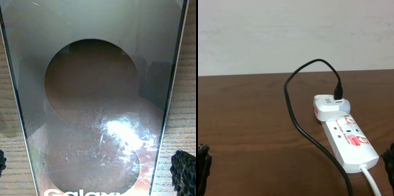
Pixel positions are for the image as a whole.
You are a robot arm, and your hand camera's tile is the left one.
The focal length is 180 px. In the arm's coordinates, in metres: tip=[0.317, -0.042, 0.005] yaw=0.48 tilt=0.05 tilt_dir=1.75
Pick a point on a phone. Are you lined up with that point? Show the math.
Phone: pixel (92, 82)
Going straight down, the gripper lands at: (85, 143)
Gap right in the image ≈ 0.002 m
Gap up in the image ≈ 0.039 m
Image right, in the arm's axes = (cos(yaw), sin(yaw)) = (cos(0.48), sin(0.48)) = (0.887, 0.462)
Image up, in the arm's axes = (-sin(yaw), cos(yaw)) = (-0.462, 0.887)
Move = gap right × image right + gap up × image up = 0.002 × (0.887, 0.462) + 0.039 × (-0.462, 0.887) = (-0.016, 0.036) m
New position = tip + move = (0.317, -0.042) + (-0.016, 0.036) = (0.301, -0.006) m
Distance to move = √((-0.016)² + 0.036²) = 0.039 m
Lined up (within 0.02 m)? 0.039 ≥ 0.02, so no
